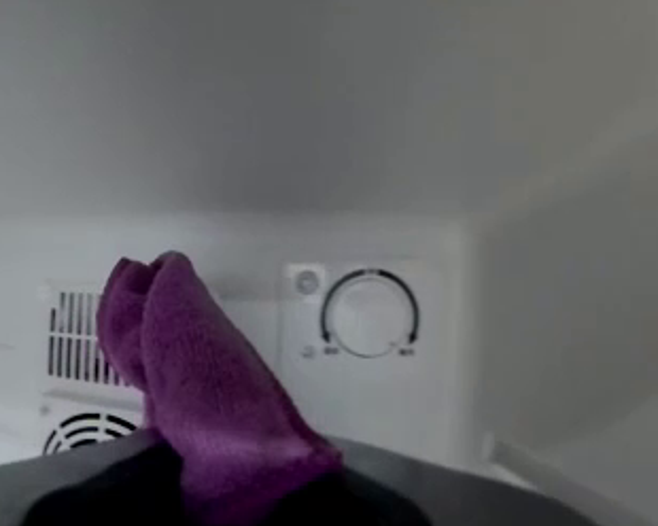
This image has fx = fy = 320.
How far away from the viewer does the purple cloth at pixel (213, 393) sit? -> Approximately 7.7 centimetres
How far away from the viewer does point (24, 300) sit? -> Approximately 11.4 centimetres
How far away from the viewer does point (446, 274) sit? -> Approximately 14.3 centimetres
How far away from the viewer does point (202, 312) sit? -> Approximately 9.0 centimetres
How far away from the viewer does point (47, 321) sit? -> Approximately 11.5 centimetres
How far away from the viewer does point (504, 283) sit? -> Approximately 12.9 centimetres
